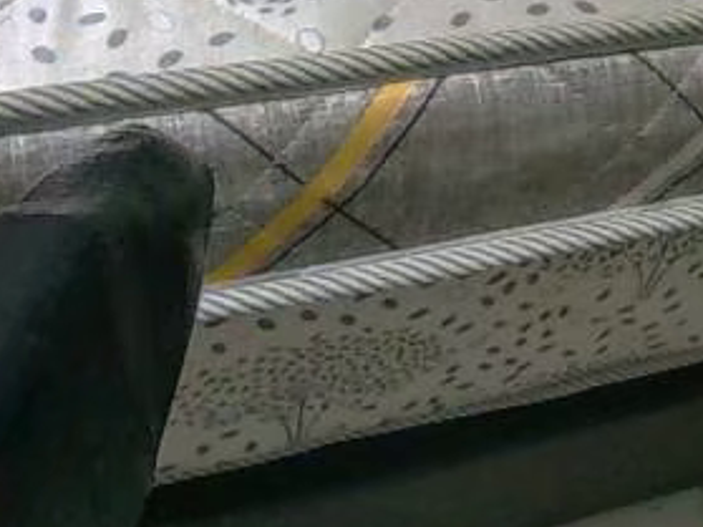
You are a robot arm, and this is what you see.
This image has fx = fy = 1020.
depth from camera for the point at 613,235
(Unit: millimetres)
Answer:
Close to 379 millimetres.
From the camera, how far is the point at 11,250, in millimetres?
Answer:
It's 74 millimetres away.
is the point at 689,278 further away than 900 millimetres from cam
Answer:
No
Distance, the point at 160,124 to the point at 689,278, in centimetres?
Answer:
I get 23.6 centimetres.
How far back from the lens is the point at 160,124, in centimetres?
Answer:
Close to 31.1 centimetres.
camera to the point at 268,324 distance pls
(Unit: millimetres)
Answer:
Estimated at 362 millimetres.
